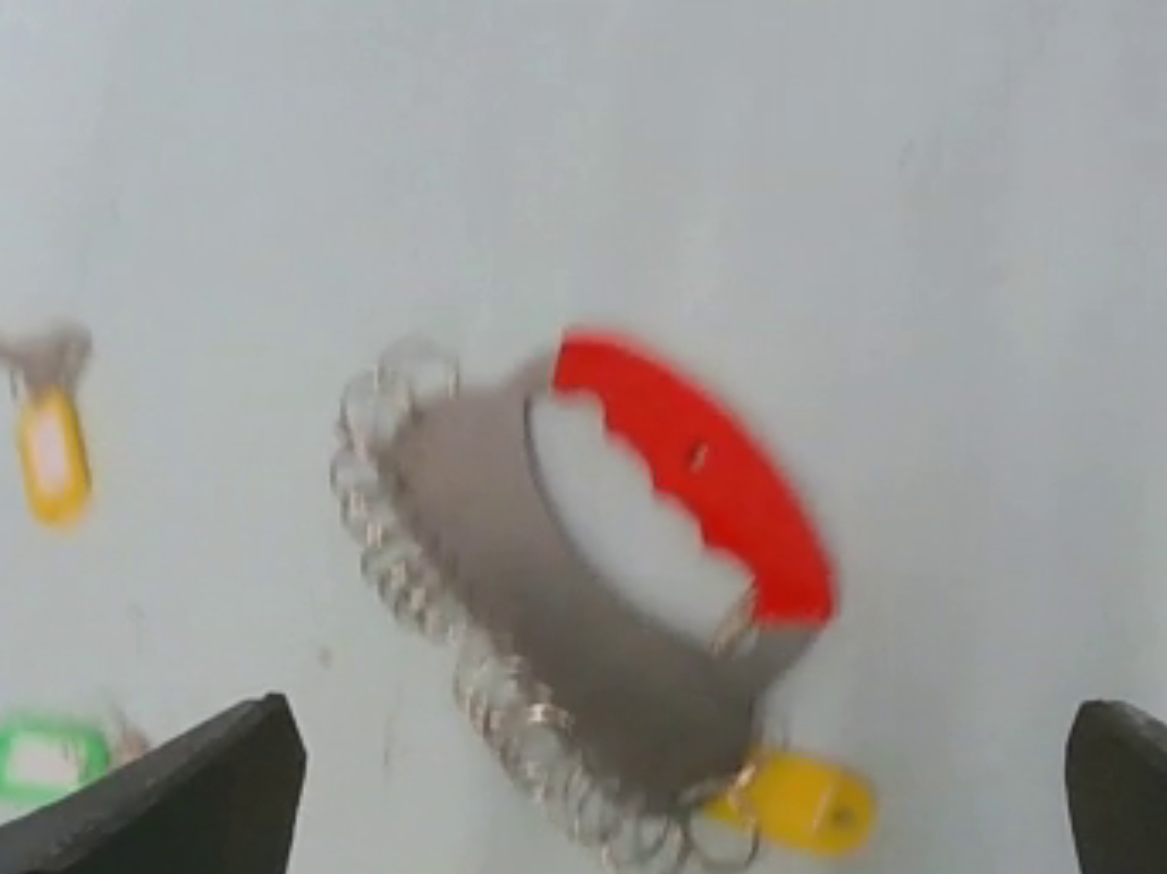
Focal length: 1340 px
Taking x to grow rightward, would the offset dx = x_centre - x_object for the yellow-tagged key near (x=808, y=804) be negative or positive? Negative
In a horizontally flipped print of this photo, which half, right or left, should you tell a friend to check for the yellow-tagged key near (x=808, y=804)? Left
